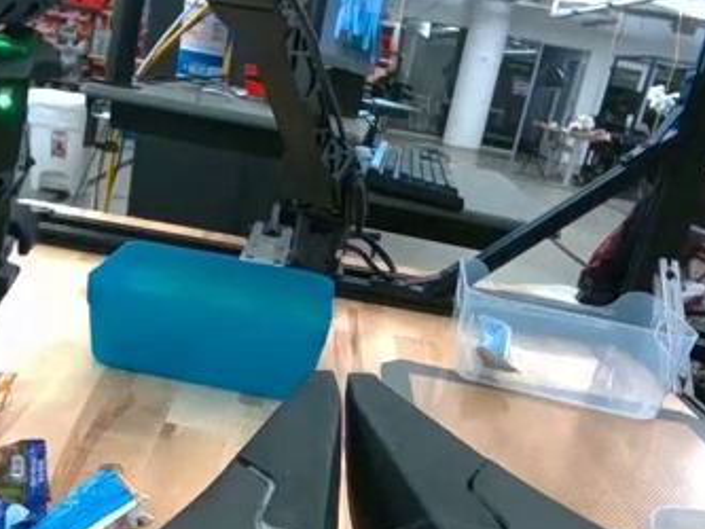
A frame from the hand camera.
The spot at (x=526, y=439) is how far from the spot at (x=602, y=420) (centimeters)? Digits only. 10.6
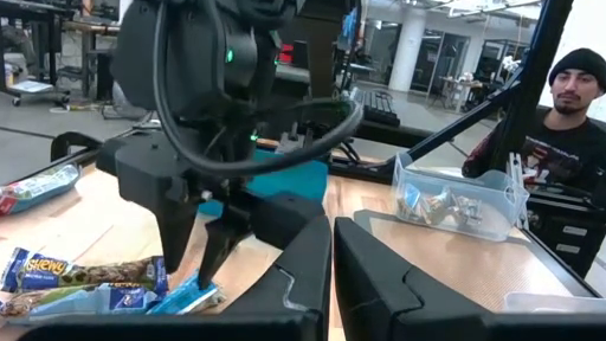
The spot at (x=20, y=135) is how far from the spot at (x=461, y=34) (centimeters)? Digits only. 439.3
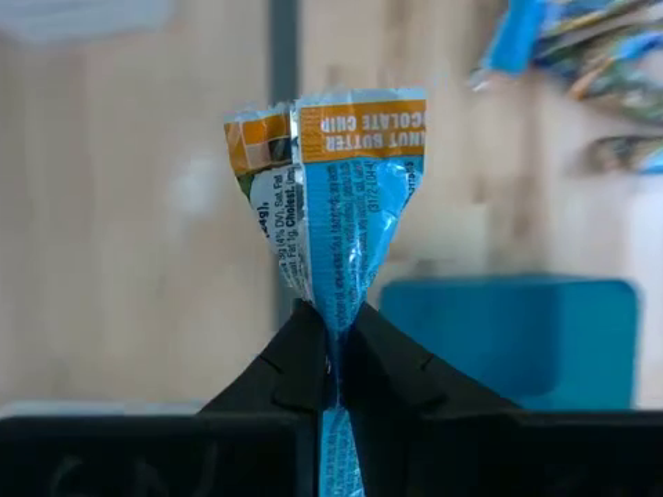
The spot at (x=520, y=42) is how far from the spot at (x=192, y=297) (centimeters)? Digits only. 31.6
